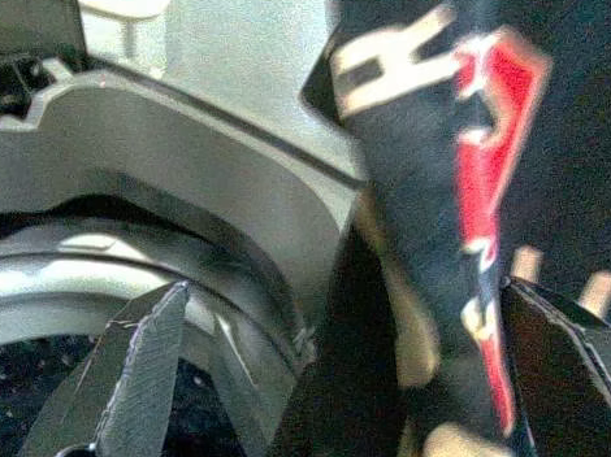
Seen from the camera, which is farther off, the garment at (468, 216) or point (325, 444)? point (325, 444)
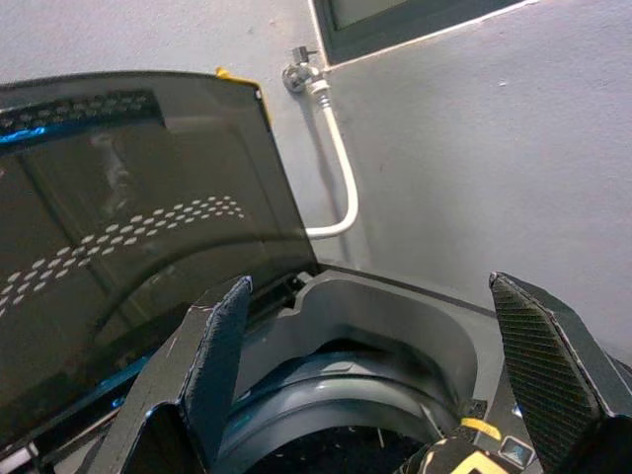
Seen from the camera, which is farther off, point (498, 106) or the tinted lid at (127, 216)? point (498, 106)
